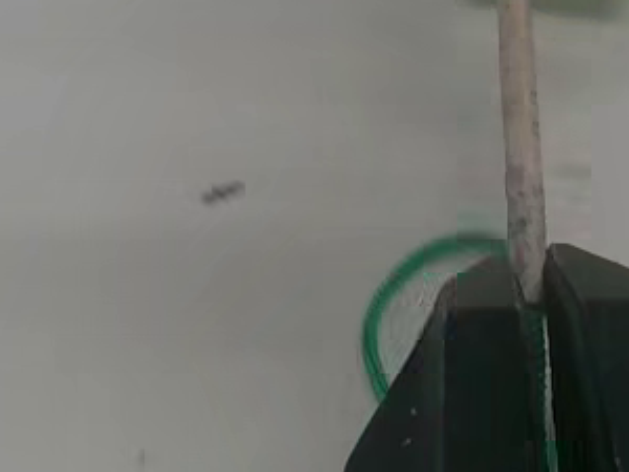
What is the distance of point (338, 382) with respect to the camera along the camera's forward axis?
129mm

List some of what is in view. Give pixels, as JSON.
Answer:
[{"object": "lace", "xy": [518, 114]}]

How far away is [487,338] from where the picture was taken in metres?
0.072

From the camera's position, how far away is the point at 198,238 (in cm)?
14.8

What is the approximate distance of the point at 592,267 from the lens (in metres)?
0.084

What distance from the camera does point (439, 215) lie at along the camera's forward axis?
0.138 meters

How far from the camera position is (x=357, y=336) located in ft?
0.432

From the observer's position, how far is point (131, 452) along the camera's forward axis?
0.131 meters
